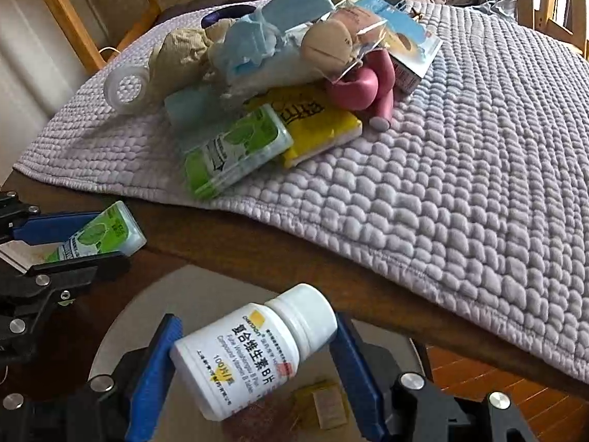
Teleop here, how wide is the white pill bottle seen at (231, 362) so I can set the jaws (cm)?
2.8

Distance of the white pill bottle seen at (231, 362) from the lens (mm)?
90

